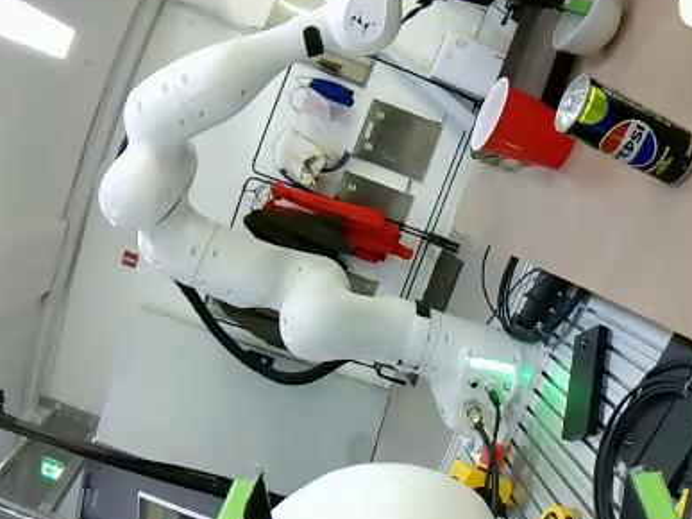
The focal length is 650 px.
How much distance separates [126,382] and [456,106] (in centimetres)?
329.7

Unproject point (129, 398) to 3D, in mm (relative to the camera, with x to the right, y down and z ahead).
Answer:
(-1712, 1052, 4810)

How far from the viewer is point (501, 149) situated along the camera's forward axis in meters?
0.781

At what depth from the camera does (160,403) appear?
483.2cm

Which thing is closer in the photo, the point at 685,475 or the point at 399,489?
the point at 399,489

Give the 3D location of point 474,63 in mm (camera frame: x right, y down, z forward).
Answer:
(917, -1451, 4554)

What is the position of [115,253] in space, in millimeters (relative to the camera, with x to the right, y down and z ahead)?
(-1735, -63, 4664)

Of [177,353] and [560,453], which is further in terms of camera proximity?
[177,353]

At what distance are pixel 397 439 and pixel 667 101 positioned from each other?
4028 millimetres

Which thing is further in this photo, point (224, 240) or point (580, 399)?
point (224, 240)

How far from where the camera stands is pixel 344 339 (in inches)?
39.20

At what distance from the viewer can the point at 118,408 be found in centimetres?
481.3

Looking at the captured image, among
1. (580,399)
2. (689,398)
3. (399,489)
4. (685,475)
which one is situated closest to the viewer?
(399,489)

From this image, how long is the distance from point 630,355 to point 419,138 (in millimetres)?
4210

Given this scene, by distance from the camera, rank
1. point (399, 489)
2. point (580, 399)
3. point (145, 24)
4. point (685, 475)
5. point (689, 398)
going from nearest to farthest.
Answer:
point (399, 489)
point (685, 475)
point (689, 398)
point (580, 399)
point (145, 24)

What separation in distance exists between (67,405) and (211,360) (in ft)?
4.208

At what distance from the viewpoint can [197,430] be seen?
488.2cm

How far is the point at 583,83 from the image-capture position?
0.482 metres

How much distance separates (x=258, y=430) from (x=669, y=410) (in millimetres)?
4586

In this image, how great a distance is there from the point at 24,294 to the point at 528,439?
382.7 centimetres

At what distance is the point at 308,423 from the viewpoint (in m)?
4.923

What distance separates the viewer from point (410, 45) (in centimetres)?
457.1

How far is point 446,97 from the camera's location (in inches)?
188.07
